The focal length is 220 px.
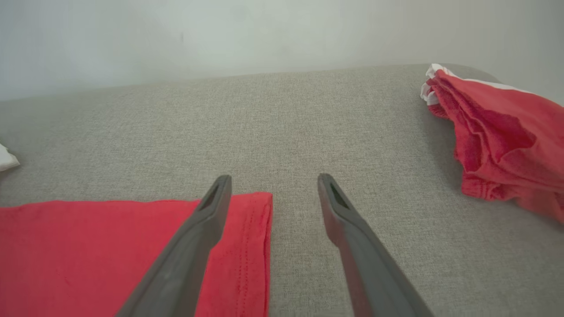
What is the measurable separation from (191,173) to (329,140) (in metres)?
0.133

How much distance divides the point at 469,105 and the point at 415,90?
9.6 cm

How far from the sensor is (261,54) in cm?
40.8

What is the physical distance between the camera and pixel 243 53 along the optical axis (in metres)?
0.407

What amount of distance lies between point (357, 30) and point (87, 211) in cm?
45.3

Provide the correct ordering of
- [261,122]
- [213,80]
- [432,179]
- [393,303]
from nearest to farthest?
1. [393,303]
2. [432,179]
3. [261,122]
4. [213,80]

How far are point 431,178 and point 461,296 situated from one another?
9.1 centimetres

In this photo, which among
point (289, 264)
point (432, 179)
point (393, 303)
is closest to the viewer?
point (393, 303)

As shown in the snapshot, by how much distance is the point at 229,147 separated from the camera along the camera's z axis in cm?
21.2

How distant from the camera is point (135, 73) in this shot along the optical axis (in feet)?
1.434

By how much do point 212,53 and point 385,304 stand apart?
46.8 cm

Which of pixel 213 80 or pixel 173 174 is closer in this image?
pixel 173 174

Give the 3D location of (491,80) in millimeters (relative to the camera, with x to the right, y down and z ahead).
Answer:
(280, -126, 276)

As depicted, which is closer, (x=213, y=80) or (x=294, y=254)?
(x=294, y=254)

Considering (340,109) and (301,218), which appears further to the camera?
(340,109)

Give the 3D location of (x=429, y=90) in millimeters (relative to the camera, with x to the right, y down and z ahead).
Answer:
(151, -87, 218)

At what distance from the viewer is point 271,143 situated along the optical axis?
212 millimetres

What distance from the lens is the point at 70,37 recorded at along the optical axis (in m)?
0.375

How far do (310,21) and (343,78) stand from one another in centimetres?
16.1

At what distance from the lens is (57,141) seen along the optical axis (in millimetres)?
239

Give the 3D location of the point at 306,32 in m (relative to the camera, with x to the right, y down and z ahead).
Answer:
(0.041, -0.250, 0.376)

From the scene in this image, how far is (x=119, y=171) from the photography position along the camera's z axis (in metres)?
0.204

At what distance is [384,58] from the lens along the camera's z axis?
16.10 inches
